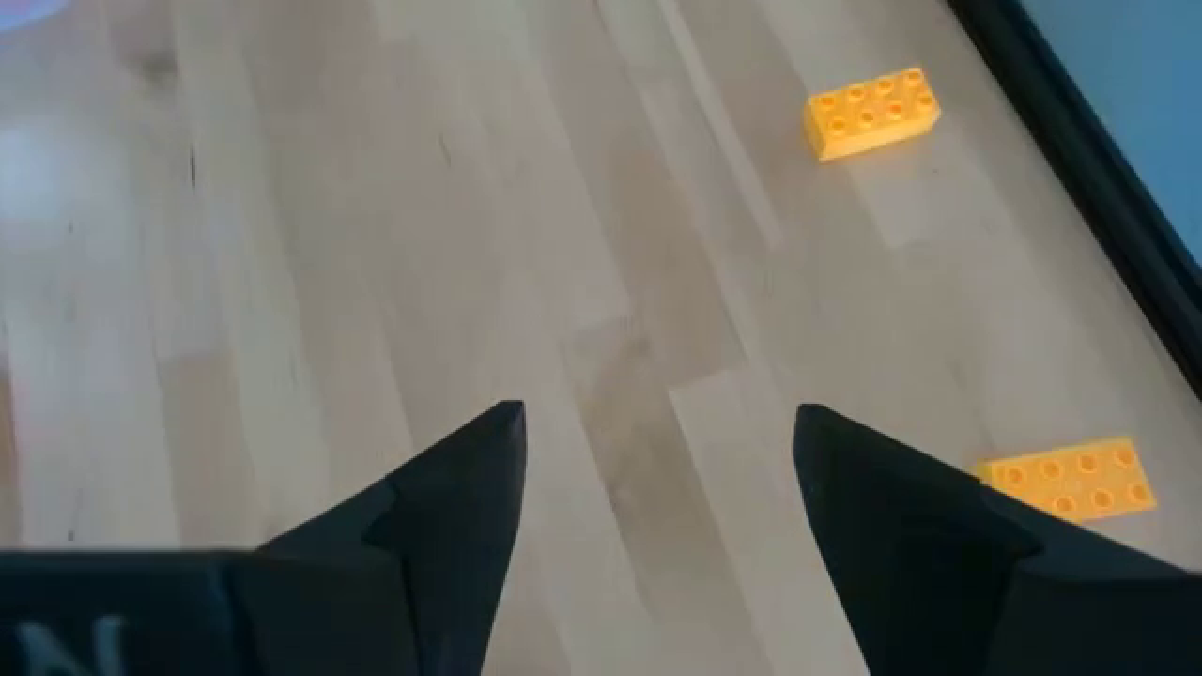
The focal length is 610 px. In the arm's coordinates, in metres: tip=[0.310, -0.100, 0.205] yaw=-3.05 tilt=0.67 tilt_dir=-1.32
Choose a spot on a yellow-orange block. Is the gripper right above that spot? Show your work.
Yellow-orange block: pixel (874, 113)
Spot straight below the gripper: (668, 493)
Gap right in the image: about 0.119 m
Gap up in the image: about 0.200 m
Image right, in the arm's axes = (cos(yaw), sin(yaw)) = (cos(-3.05), sin(-3.05)) = (-0.996, -0.091)
Image up, in the arm's axes = (-sin(yaw), cos(yaw)) = (0.091, -0.996)
Move = gap right * image right + gap up * image up = 0.119 * (-0.996, -0.091) + 0.200 * (0.091, -0.996) = (-0.100, -0.210) m
Goal = tip + move = (0.310, -0.100) + (-0.100, -0.210) = (0.210, -0.310) m
Length of the move = sqrt((-0.100)^2 + (-0.210)^2) = 0.233 m
Lined up (within 0.02 m)? 0.233 >= 0.02, so no
